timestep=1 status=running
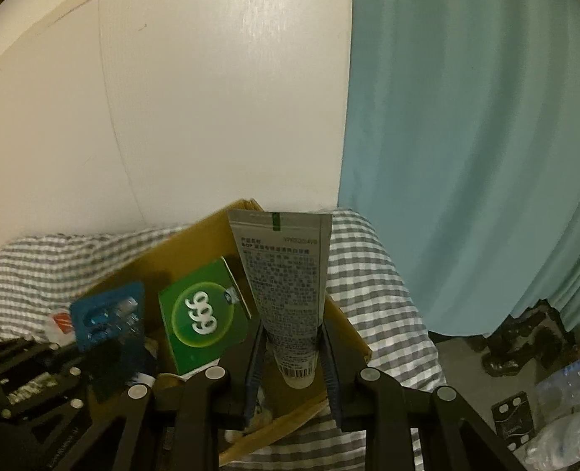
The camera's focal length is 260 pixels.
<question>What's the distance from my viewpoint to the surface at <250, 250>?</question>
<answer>In camera coordinates, the surface at <250, 250> has a depth of 3.3 inches.</answer>
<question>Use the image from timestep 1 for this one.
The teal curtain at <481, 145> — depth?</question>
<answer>The teal curtain at <481, 145> appears at a camera distance of 17.1 inches.</answer>
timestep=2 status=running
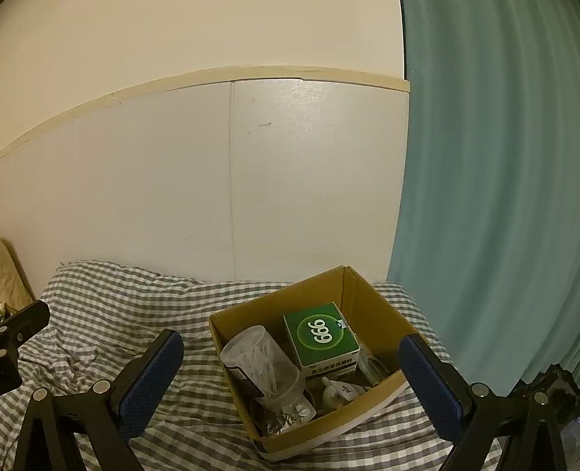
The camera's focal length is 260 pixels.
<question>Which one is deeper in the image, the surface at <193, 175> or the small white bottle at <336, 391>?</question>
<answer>For the small white bottle at <336, 391> versus the surface at <193, 175>, the deeper object is the surface at <193, 175>.</answer>
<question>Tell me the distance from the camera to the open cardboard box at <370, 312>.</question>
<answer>The estimated depth of the open cardboard box at <370, 312> from the camera is 13.3 inches.</answer>
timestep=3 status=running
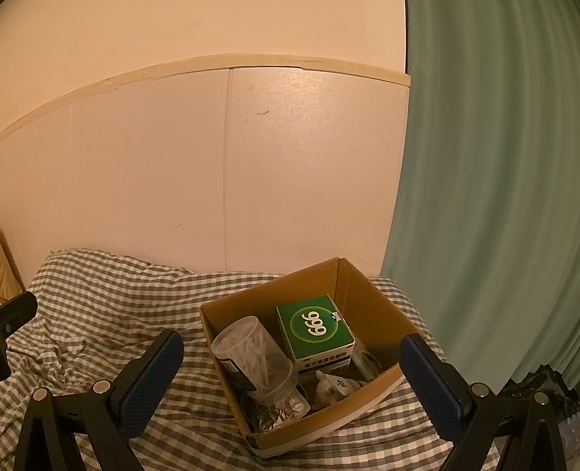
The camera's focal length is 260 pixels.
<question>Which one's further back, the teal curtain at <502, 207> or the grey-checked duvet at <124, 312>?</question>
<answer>Of the teal curtain at <502, 207> and the grey-checked duvet at <124, 312>, the more distant from the viewpoint is the teal curtain.</answer>
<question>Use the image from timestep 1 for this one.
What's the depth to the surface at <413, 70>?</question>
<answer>Measured from the camera, the surface at <413, 70> is 13.1 inches away.</answer>
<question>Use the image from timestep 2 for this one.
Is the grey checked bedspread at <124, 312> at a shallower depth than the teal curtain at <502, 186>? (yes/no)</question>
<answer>yes</answer>
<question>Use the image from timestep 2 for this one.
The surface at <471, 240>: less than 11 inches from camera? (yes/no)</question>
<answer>no</answer>
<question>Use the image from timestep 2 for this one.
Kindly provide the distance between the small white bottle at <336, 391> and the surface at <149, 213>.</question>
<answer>As the crow flies, the small white bottle at <336, 391> to the surface at <149, 213> is 18.7 inches.</answer>
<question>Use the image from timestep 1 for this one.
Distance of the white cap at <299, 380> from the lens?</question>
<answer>The white cap at <299, 380> lies at roughly 5.1 inches from the camera.</answer>
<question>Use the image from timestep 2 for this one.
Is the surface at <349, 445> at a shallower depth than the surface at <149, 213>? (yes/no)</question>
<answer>yes</answer>
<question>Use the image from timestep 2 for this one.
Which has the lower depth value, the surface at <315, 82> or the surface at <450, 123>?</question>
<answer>Between the surface at <315, 82> and the surface at <450, 123>, the one that comes first in depth is the surface at <315, 82>.</answer>
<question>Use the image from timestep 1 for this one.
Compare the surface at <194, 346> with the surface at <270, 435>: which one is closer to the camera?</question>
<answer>Looking at the surface at <194, 346> and the surface at <270, 435>, what sits nearer the lens is the surface at <270, 435>.</answer>
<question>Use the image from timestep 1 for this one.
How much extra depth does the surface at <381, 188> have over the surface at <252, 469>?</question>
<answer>Behind the surface at <252, 469>, at a greater camera distance, sits the surface at <381, 188>, by 12.2 inches.</answer>
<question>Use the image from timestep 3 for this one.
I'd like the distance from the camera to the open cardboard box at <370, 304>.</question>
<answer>The open cardboard box at <370, 304> appears at a camera distance of 12.9 inches.</answer>
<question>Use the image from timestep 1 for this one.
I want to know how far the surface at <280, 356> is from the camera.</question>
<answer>In camera coordinates, the surface at <280, 356> has a depth of 4.6 inches.</answer>
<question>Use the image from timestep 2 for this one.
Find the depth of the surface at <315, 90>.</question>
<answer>From the lens, the surface at <315, 90> is about 15.8 inches away.</answer>
